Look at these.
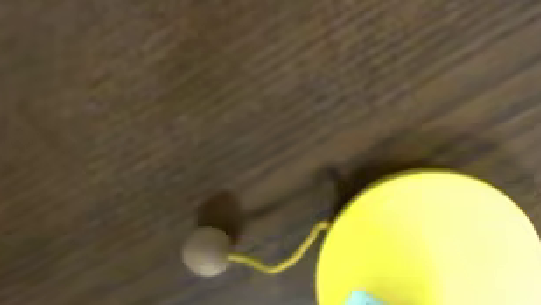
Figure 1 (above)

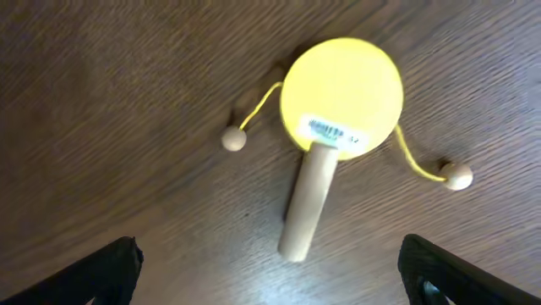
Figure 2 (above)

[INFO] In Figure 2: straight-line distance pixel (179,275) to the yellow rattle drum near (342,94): 145 millimetres.
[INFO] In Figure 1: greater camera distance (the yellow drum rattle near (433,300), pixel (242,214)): Pixel (242,214).
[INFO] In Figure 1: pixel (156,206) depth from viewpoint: 144 millimetres.
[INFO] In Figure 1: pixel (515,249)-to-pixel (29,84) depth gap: 35 millimetres.
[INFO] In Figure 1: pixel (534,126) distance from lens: 118 millimetres.
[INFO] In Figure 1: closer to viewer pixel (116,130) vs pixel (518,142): Pixel (518,142).
